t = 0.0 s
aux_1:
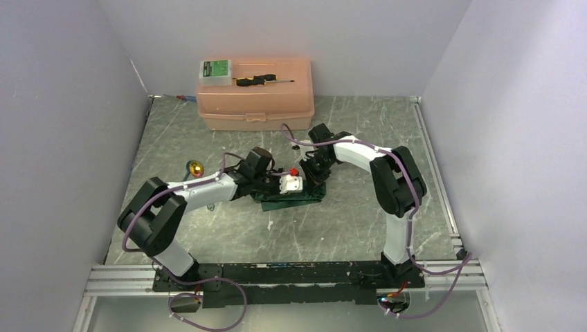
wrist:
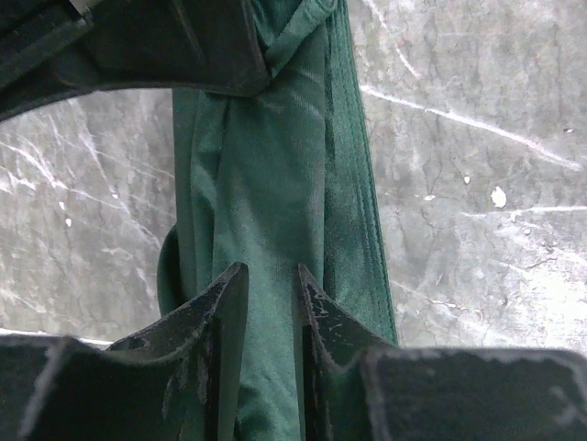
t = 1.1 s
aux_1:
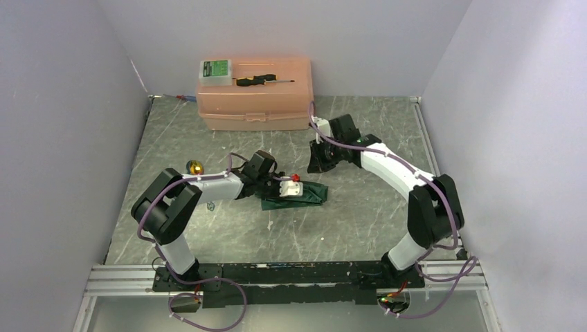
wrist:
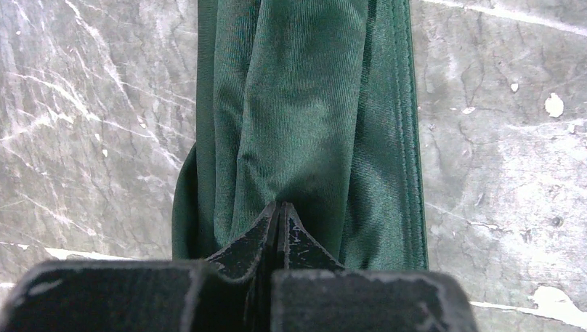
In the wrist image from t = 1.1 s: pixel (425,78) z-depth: 129 millimetres.
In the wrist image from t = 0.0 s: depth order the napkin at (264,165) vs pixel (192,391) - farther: The napkin at (264,165).
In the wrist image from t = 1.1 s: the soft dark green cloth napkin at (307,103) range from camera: 138 millimetres.
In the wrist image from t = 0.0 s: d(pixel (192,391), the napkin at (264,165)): 137 millimetres.
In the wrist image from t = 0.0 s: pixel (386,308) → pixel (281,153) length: 87 millimetres.
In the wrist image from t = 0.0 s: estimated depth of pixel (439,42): 176 millimetres.
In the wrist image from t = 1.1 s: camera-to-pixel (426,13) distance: 125 millimetres.
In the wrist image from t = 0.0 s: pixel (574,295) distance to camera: 167 millimetres.
